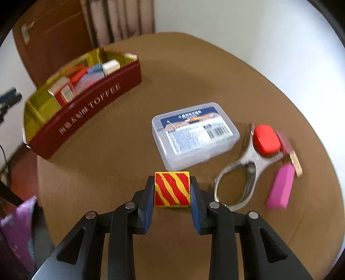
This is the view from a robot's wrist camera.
Input: Depth reading at the red tin located at [84, 105], in cm? A rough figure will do. Say it as you would aloud.
Output: Fifteen centimetres
Input: How far away does the brown tabletop located at [172, 82] sit from the point where this was shot, in cm? A rough figure will do. Say it as you would aloud.
Output: Twenty-three centimetres
Input: What's the distance from my viewpoint to the pink block located at [281, 187], in cm? A rough figure will do. Say it as you would aloud.
Output: Eleven centimetres
Input: Tell me how far into the scene the red block located at [267, 139] sits, measured from the camera. In cm, please. A rough figure will do. Say it as you would aloud.
Output: Fifteen centimetres
